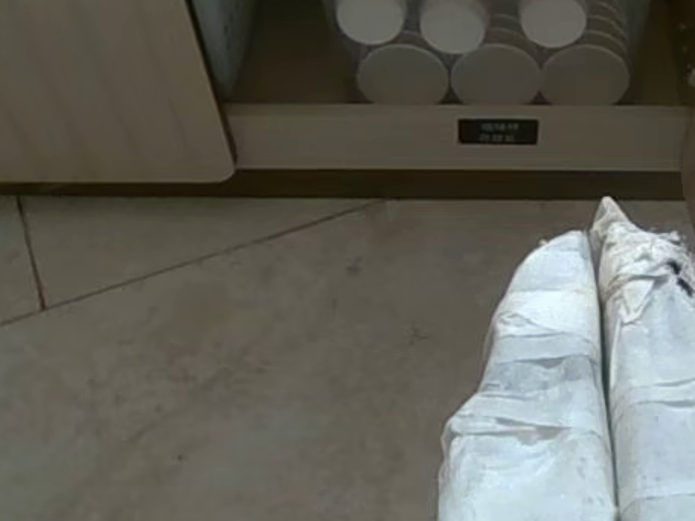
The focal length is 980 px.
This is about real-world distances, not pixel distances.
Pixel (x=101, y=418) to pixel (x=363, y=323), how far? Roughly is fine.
23 cm
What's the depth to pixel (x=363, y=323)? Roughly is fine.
88 cm
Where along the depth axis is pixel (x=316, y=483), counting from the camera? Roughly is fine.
79 cm
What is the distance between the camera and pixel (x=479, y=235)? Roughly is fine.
93 cm
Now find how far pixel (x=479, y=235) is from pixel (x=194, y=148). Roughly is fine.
27 cm
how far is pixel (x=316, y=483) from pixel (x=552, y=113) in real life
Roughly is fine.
38 cm
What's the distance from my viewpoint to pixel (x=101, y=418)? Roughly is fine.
86 cm
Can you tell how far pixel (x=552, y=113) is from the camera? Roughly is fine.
85 cm
